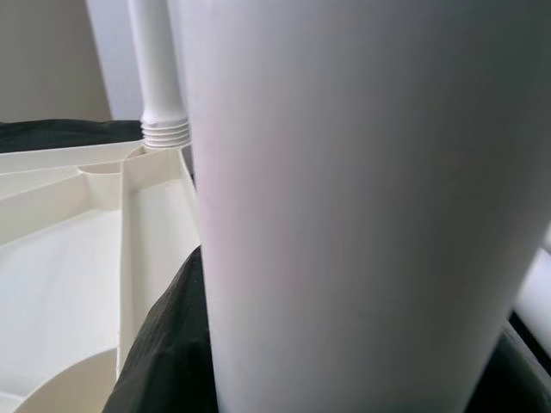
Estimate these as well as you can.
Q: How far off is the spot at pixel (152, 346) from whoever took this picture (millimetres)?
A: 59
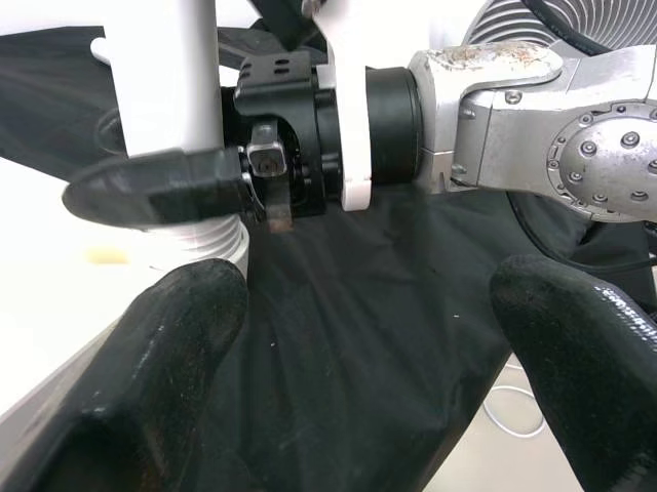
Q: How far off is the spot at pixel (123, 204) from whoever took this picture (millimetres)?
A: 131
